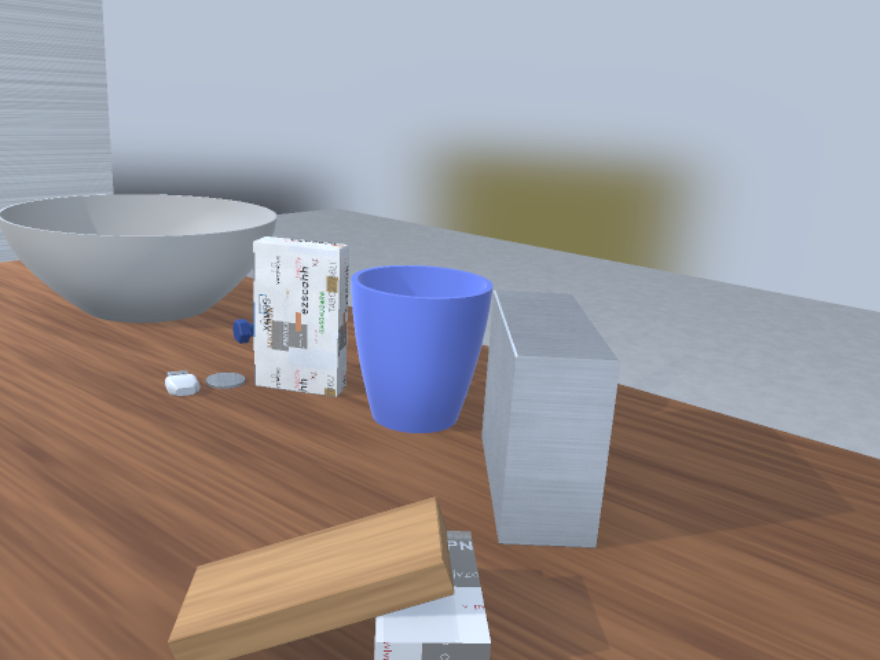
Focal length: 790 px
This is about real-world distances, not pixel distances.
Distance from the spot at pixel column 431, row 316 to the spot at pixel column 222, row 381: 0.16 meters
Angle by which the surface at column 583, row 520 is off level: 90 degrees
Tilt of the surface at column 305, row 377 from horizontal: 90 degrees
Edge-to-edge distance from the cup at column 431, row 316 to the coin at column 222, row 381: 0.09 meters
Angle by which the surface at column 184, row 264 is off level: 64 degrees
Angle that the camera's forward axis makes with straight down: 73 degrees
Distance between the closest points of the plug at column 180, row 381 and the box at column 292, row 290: 0.03 meters
